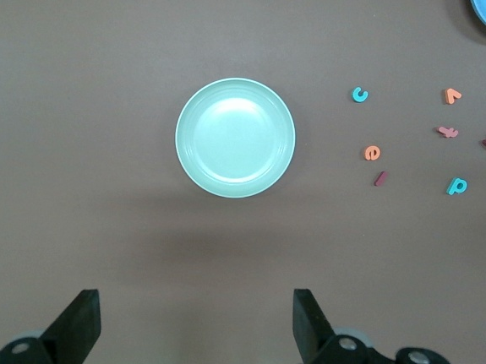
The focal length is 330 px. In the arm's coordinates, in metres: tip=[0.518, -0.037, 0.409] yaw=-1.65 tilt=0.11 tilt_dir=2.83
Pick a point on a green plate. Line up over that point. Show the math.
Green plate: at (235, 128)
Spot straight below the gripper: (218, 163)
Offset right in the picture ~ 0.030 m
Offset up in the picture ~ 0.059 m
Picture right, in the arm's axes = (cos(yaw), sin(yaw)) = (cos(-1.65), sin(-1.65)) = (-0.079, -0.997)
Picture up, in the arm's axes = (-sin(yaw), cos(yaw)) = (0.997, -0.079)
Move = offset right * picture right + offset up * picture up = 0.030 * (-0.079, -0.997) + 0.059 * (0.997, -0.079) = (0.056, -0.035) m
Target = tip + move = (0.518, -0.037) + (0.056, -0.035) = (0.574, -0.072) m
Distance to move = sqrt(0.056**2 + (-0.035)**2) = 0.066 m
Lined up before moving (within 0.02 m)? 0.066 >= 0.02, so no
